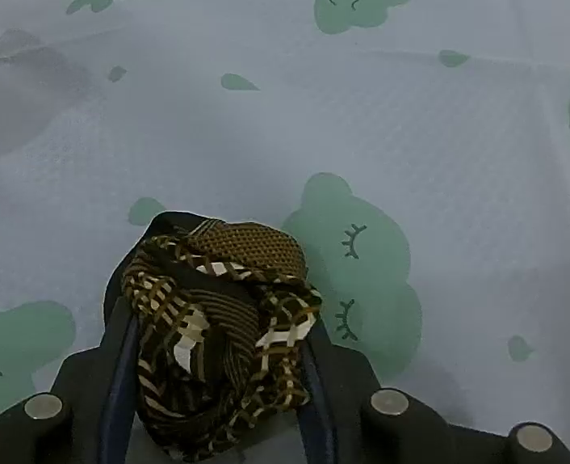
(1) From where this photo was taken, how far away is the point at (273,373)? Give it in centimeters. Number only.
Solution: 9.9
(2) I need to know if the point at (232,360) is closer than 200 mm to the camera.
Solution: Yes.
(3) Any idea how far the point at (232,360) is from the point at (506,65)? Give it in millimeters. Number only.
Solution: 150
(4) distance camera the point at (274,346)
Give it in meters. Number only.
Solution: 0.101
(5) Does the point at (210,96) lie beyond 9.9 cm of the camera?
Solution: Yes.
